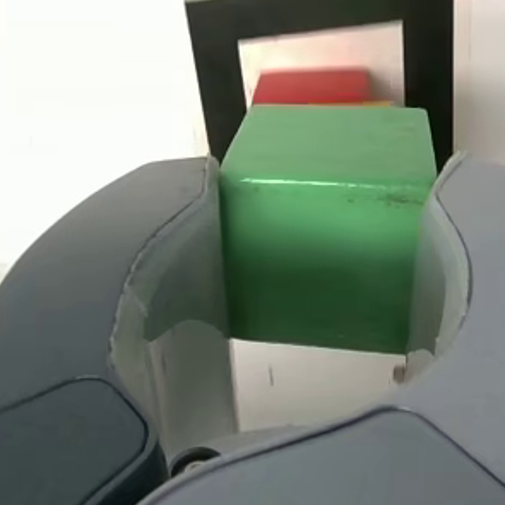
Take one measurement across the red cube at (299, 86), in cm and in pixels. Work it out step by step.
True size ~ 4.1 cm
Opposite edges: (257, 86), (368, 86)
Size in the image = 368 - 257 = 111 px
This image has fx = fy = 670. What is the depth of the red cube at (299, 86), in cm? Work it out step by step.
Distance = focal length * true size / size in the image = 670 * 4.1 / 111 = 24.7 cm
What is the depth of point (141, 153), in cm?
28.4
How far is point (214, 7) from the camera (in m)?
0.25
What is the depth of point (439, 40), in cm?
24.4
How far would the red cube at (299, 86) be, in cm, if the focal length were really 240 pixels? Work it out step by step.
Distance = focal length * true size / size in the image = 240 * 4.1 / 111 = 8.9 cm
